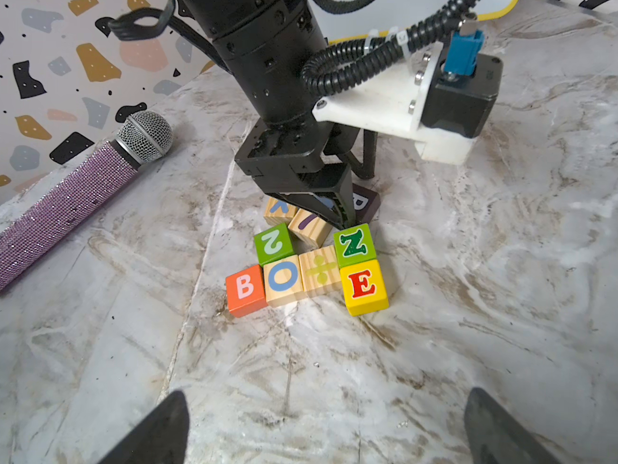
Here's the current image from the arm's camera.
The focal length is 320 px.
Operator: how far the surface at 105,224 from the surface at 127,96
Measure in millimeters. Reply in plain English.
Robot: Somewhere around 245 millimeters.
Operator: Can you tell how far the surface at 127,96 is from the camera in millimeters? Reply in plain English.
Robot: It's roughly 502 millimeters from the lens.
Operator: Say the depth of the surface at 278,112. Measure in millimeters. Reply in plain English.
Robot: Approximately 187 millimeters.
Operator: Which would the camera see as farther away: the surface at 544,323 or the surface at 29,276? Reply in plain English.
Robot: The surface at 29,276 lies farther out.
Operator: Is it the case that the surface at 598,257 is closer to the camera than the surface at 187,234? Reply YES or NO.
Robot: YES
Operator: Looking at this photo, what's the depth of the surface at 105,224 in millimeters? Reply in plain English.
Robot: Somewhere near 356 millimeters.
